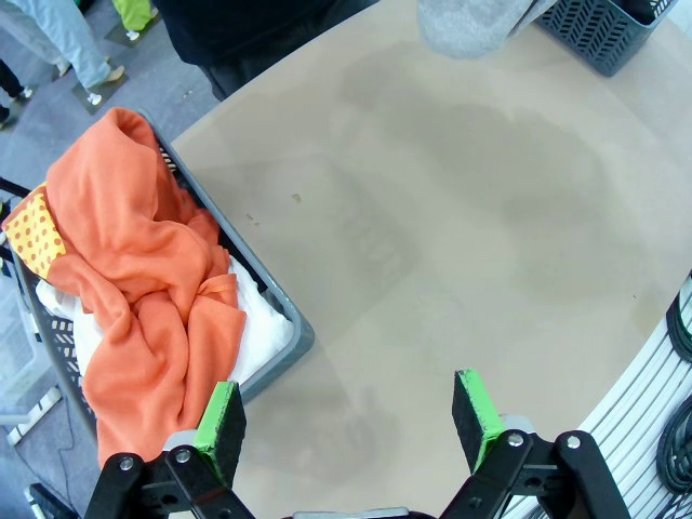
Find the distance between the spot at pixel (462, 282) and the camera. Answer in inches.

approx. 15.7 in

What's the straight distance from the spot at pixel (484, 415) over to the white garment at (254, 325)? Answer in inches.

approx. 9.2 in

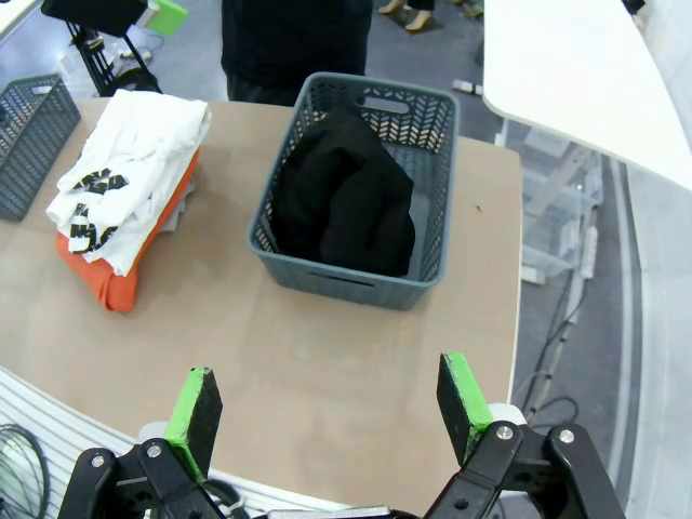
Find the distance between the spot at pixel (226, 351) and the camera. Answer in inches.

approx. 19.9 in

What's the straight distance from the crumpled black garment at (346, 205) over to the spot at pixel (655, 227)? Answer in inches.

approx. 66.2 in

